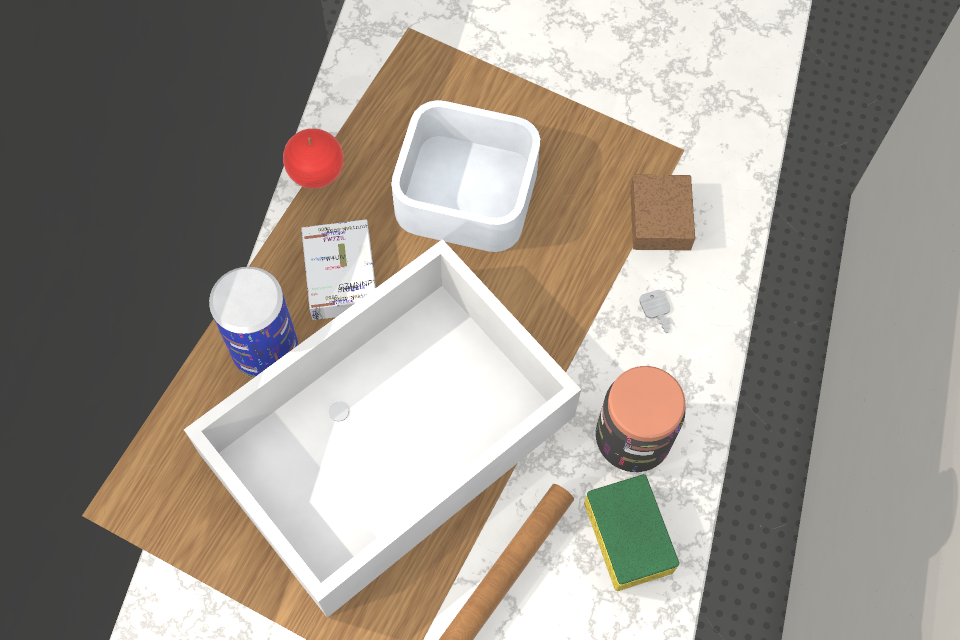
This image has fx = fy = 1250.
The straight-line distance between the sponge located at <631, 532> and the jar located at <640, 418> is 0.11 metres.
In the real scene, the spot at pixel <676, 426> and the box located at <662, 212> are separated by 0.26 metres, point to point.
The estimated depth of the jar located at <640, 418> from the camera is 1.10 metres.
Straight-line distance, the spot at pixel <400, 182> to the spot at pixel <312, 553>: 0.37 metres.
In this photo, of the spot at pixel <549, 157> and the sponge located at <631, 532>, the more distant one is the spot at pixel <549, 157>.
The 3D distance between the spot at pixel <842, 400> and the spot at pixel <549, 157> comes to 0.90 metres.
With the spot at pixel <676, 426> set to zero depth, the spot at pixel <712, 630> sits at 0.94 metres.
